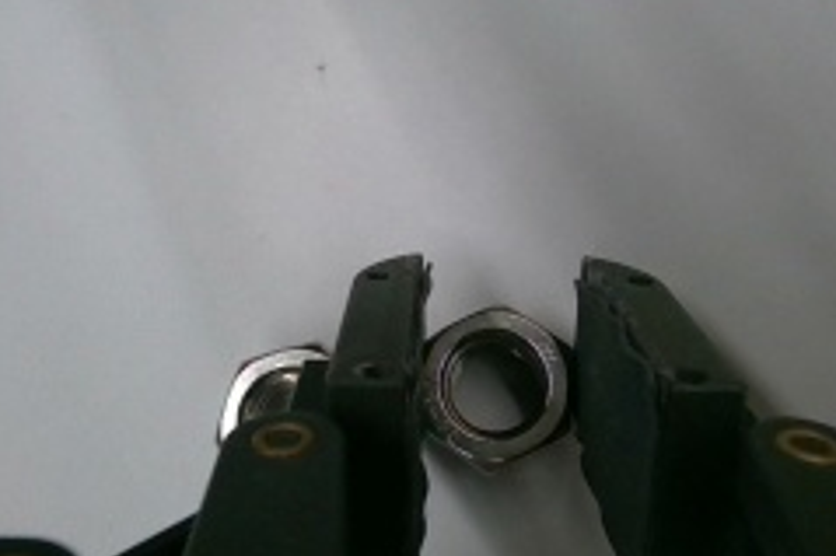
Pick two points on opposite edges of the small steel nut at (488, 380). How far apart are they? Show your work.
Physical size ~ 1.8 cm
Opposite edges: (459, 321), (525, 453)
Size in pixels = sqrt((525 - 459)**2 + (453 - 321)**2) = 148 px
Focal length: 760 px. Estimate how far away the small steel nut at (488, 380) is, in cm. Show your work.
Depth = focal length * physical size / size in pixels = 760 * 1.8 / 148 = 9.2 cm
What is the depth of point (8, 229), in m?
0.134
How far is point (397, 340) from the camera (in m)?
0.080
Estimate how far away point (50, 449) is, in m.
0.121
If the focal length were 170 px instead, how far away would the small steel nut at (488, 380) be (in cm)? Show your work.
Depth = focal length * physical size / size in pixels = 170 * 1.8 / 148 = 2.1 cm
